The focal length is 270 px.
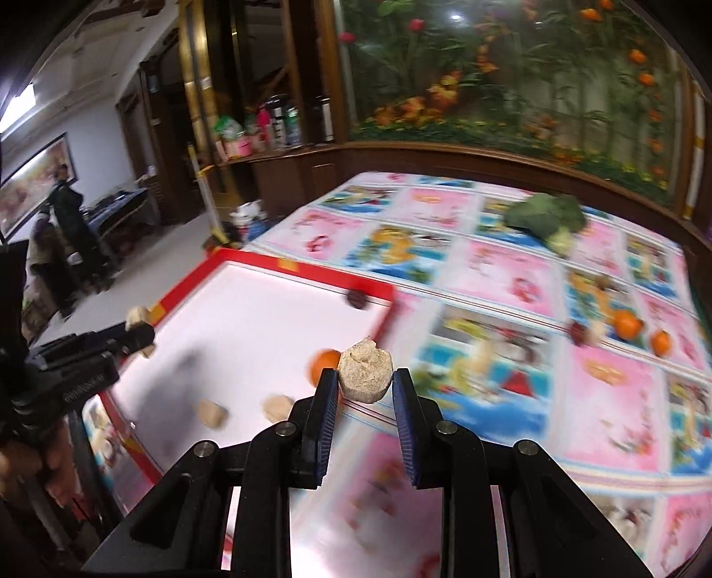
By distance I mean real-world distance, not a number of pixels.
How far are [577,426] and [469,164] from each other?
1169 millimetres

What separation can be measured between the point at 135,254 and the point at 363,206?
11.624 feet

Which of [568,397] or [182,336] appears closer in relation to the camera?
[568,397]

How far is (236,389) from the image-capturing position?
0.215m

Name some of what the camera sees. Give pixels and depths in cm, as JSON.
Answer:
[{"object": "tablecloth", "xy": [503, 276], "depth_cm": 30.1}]

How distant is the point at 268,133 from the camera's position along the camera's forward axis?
58.98 inches

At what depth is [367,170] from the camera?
1.313m

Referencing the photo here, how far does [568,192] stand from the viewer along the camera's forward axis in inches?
33.41

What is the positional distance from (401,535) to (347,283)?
0.772 ft

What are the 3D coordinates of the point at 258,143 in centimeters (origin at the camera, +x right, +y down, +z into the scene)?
(-73.4, -114.1, 158.0)

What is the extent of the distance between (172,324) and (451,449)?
1.124ft

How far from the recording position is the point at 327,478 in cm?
16.1

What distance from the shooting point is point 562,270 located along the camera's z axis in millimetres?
300

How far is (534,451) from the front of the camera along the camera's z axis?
5.8cm

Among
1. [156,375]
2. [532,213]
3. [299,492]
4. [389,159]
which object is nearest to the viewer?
[299,492]

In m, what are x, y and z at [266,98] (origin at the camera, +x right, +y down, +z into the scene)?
(-0.698, -1.507, 1.479)

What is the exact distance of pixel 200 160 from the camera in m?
1.772

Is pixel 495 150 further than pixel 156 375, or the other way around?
pixel 495 150
